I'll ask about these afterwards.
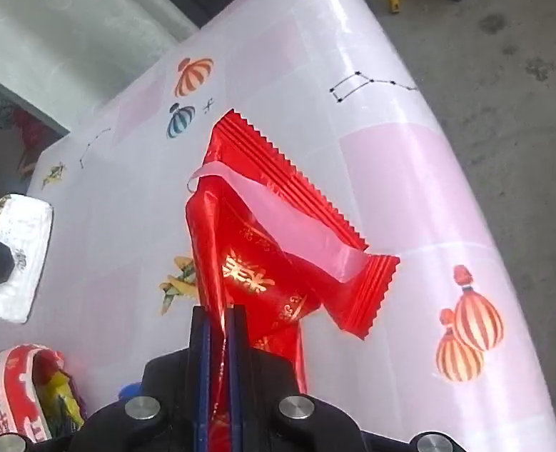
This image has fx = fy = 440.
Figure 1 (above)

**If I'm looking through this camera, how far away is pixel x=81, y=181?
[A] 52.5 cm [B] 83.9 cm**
[A]

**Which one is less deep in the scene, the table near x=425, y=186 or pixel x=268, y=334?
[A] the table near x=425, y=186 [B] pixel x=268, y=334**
[B]

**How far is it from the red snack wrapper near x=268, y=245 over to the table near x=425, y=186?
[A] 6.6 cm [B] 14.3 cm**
[B]

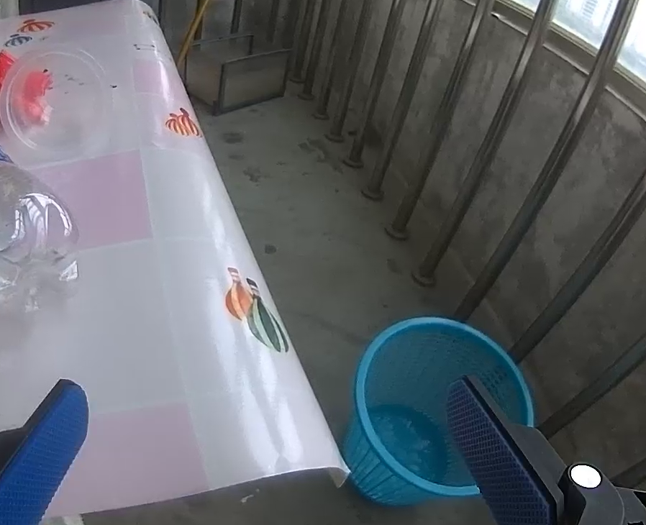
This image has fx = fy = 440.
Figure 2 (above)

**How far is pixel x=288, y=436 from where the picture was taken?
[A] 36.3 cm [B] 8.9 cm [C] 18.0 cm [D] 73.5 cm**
[C]

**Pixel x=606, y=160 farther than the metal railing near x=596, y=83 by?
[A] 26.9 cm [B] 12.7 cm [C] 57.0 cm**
[B]

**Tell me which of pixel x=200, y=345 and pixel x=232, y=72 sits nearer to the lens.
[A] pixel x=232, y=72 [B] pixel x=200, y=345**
[B]

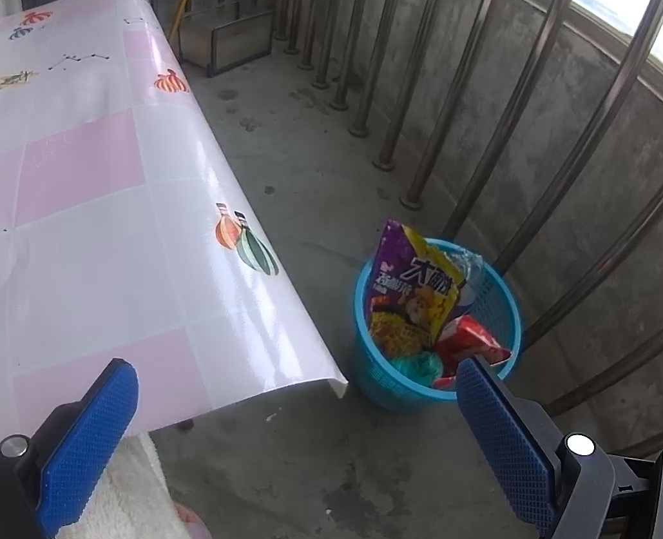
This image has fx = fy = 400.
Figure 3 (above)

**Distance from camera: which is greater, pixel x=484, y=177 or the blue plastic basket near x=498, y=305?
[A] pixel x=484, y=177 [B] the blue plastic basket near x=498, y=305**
[A]

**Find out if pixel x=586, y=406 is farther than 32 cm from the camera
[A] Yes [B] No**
[A]

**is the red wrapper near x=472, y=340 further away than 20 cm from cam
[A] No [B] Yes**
[B]

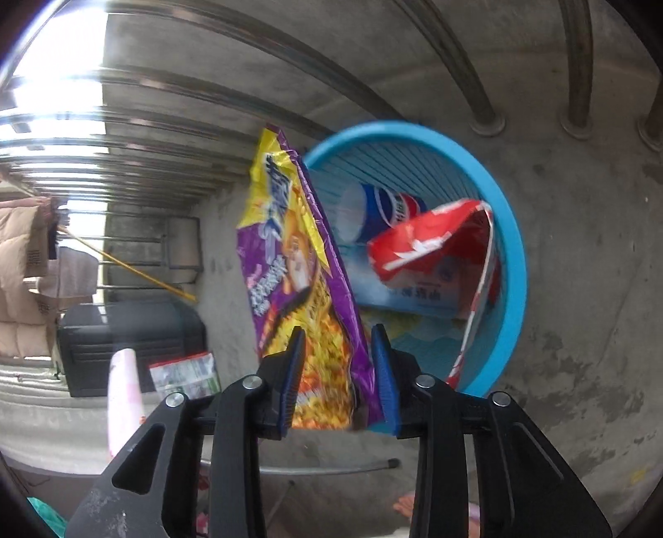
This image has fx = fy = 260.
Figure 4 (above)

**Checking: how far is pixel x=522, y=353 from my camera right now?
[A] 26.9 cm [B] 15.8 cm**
[A]

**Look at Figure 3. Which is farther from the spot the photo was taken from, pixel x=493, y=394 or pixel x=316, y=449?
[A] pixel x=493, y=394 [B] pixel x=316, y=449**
[B]

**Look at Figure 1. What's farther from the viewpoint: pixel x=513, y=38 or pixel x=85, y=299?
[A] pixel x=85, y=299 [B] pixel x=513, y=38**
[B]

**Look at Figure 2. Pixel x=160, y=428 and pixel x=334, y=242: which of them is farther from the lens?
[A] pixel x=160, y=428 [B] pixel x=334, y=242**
[B]

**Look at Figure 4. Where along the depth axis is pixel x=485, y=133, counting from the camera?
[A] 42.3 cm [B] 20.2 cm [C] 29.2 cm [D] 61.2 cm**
[C]

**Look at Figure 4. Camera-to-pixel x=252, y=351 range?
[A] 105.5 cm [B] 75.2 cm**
[B]

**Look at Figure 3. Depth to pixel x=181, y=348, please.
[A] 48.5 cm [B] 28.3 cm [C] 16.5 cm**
[C]

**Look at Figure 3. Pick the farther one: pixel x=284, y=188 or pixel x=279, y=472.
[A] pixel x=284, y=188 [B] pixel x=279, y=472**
[A]

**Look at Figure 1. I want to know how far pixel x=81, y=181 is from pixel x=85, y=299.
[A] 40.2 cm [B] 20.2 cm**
[B]

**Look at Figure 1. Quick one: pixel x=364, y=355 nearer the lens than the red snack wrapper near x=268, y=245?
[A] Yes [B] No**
[B]

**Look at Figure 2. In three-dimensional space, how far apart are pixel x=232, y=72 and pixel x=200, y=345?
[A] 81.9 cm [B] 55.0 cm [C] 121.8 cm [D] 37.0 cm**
[C]

